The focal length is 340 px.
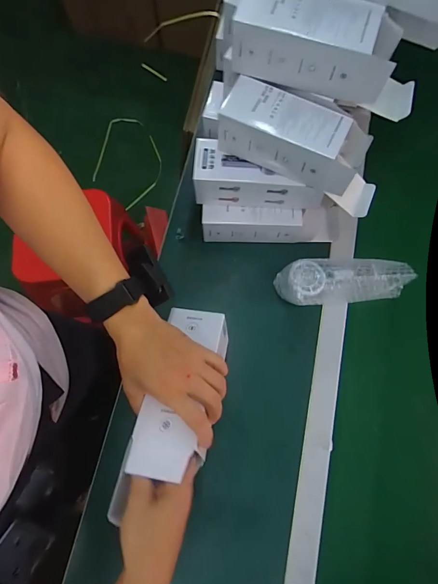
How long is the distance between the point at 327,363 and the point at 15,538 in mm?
467

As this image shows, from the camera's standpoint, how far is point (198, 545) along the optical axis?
0.494 m

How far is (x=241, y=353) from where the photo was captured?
0.653m

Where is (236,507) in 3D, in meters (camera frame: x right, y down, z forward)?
(0.025, 0.321, 0.513)

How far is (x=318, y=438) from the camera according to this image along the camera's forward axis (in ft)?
1.771

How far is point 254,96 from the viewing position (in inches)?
17.80

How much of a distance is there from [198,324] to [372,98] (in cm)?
36.0

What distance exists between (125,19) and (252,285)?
167.1 centimetres

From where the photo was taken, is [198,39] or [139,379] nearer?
[139,379]

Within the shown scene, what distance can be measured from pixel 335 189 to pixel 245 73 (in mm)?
194

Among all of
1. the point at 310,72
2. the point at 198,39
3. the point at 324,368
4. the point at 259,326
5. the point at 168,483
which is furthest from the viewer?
the point at 198,39

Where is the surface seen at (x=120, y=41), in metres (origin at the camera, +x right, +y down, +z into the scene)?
(-0.486, -1.233, 1.700)

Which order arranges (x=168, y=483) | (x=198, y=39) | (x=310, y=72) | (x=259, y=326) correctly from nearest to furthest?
(x=168, y=483) → (x=310, y=72) → (x=259, y=326) → (x=198, y=39)

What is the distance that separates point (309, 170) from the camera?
45.9 centimetres

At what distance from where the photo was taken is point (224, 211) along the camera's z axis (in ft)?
1.862

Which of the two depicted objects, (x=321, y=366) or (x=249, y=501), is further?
(x=321, y=366)

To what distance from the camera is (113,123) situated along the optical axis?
62.16 inches

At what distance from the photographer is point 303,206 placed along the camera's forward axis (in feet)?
1.787

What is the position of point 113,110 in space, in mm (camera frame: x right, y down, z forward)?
(-481, -829, 1574)

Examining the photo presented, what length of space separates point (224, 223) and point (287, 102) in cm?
19.2

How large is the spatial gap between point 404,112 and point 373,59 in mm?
95

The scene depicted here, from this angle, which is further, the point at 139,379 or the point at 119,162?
the point at 119,162

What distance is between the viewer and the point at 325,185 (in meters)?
0.475
